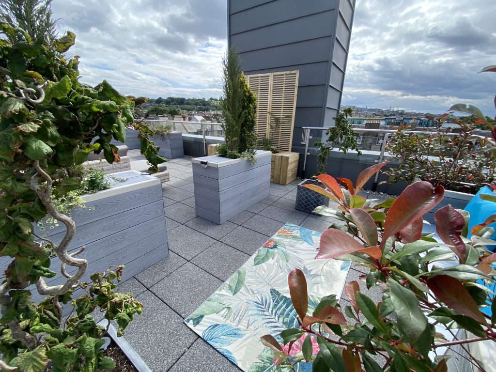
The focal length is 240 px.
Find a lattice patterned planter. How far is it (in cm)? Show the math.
Pixel: (309, 198)
Opposite edges: (296, 190), (328, 206)
Size in the image = sqrt((328 - 296)^2 + (206 - 190)^2) = 36 px
True size: about 52.8 cm
Depth = focal length * true size / size in the image = 240 * 52.8 / 36 = 352.0 cm
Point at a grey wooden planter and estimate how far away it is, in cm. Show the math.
Pixel: (229, 185)
Opposite edges: (194, 199), (270, 169)
Size in the image = sqrt((270 - 194)^2 + (199 - 169)^2) = 82 px
True size: about 109.7 cm
Depth = focal length * true size / size in the image = 240 * 109.7 / 82 = 321.1 cm
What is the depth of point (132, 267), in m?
2.28
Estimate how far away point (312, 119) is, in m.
5.16
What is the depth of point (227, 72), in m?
3.27
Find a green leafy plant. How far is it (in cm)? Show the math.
Pixel: (237, 110)
Opposite edges: (232, 47), (241, 157)
Size in the image = sqrt((241 - 232)^2 + (157 - 47)^2) = 110 px
True size: about 158.8 cm
Depth = focal length * true size / size in the image = 240 * 158.8 / 110 = 346.5 cm
